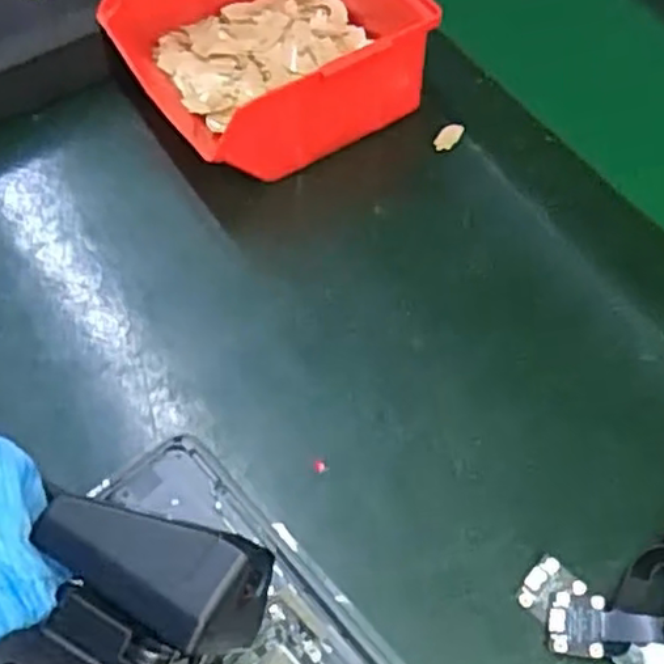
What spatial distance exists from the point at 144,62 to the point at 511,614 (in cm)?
32.1

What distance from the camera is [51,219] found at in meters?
0.400

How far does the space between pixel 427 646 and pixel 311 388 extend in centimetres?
11.1

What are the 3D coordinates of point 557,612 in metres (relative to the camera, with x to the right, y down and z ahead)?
(0.084, 0.103, 0.309)

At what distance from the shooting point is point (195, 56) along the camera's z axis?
16.90 inches

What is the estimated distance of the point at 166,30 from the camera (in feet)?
1.451

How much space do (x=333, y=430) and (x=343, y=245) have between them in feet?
0.312

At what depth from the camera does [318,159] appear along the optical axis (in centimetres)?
41.4

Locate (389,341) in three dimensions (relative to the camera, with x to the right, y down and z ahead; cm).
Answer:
(2.6, 0.4, 36.8)

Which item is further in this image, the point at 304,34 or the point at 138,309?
the point at 304,34

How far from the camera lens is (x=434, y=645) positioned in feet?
1.011

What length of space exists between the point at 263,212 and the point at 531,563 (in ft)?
0.665

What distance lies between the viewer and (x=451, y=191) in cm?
40.7

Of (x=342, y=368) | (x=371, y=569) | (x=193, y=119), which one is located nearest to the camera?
(x=371, y=569)

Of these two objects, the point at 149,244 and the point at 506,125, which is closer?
the point at 149,244

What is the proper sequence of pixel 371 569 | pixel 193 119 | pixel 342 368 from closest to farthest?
1. pixel 371 569
2. pixel 342 368
3. pixel 193 119

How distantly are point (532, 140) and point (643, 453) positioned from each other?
0.178m

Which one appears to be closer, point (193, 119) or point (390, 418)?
point (390, 418)

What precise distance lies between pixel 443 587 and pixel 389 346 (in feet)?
0.341

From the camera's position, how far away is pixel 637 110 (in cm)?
49.5

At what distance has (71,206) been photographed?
405 millimetres

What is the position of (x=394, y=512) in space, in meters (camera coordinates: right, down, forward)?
(0.025, 0.071, 0.332)

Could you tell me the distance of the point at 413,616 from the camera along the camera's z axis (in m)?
0.313
